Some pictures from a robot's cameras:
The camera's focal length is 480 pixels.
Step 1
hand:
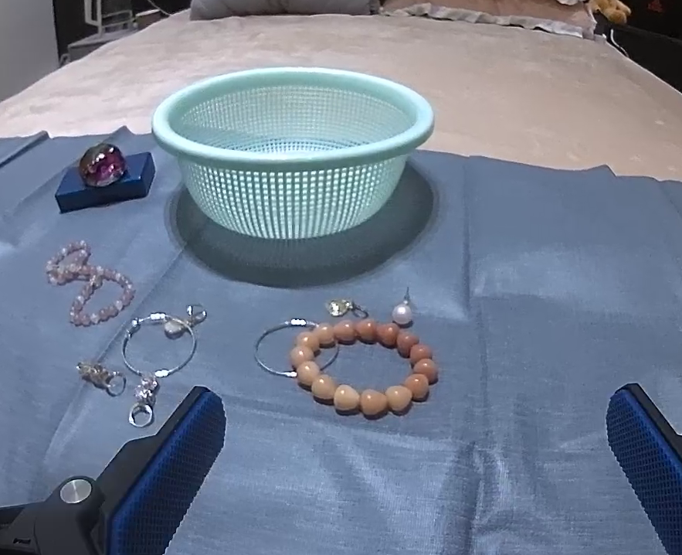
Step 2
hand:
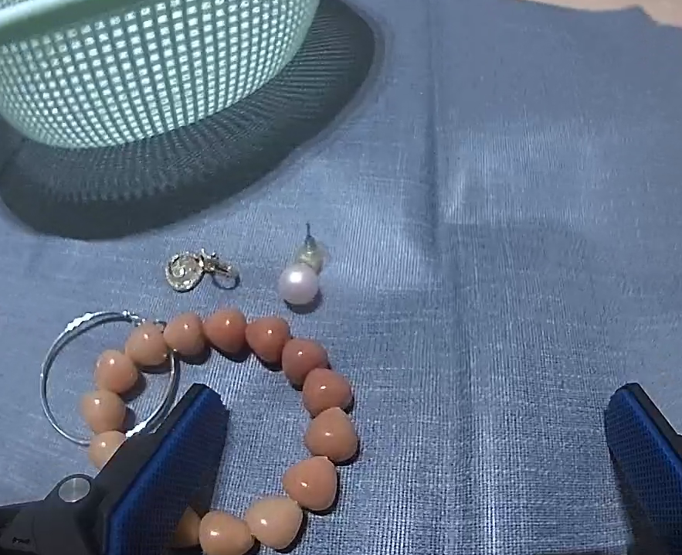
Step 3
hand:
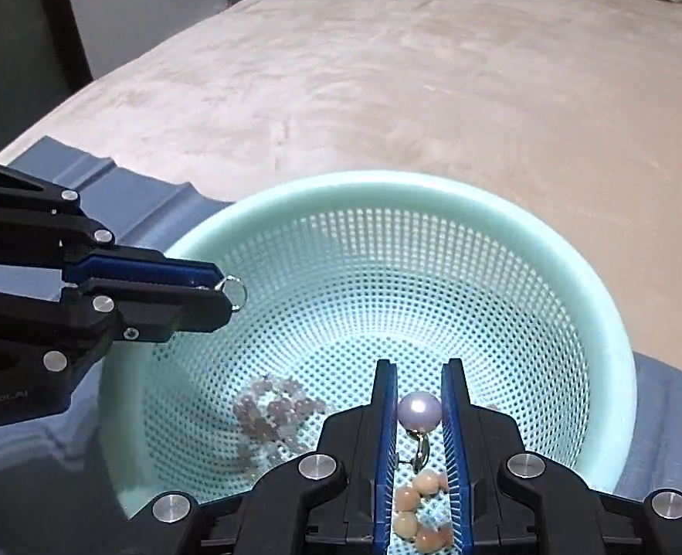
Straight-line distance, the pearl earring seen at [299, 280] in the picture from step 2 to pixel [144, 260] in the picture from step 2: 53 mm.
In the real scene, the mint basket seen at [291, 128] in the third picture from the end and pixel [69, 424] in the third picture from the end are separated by 320 mm, point to point.
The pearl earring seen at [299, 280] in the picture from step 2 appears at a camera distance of 125 mm.
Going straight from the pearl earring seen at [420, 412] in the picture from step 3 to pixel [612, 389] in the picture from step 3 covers 81 mm.
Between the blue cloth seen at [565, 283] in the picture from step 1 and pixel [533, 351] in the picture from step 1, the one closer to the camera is pixel [533, 351] in the picture from step 1.
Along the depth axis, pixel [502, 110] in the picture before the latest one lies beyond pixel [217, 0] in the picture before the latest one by 47 mm.
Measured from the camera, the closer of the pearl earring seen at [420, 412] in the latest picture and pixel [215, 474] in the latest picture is the pearl earring seen at [420, 412] in the latest picture.
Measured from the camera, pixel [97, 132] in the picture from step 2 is 158 mm away.
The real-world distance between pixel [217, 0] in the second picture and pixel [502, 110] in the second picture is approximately 114 mm.
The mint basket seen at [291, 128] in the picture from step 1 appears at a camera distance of 428 mm.
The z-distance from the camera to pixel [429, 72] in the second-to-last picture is 186 mm.
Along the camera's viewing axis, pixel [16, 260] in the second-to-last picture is 141 mm out.
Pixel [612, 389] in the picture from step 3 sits 144 mm from the camera.
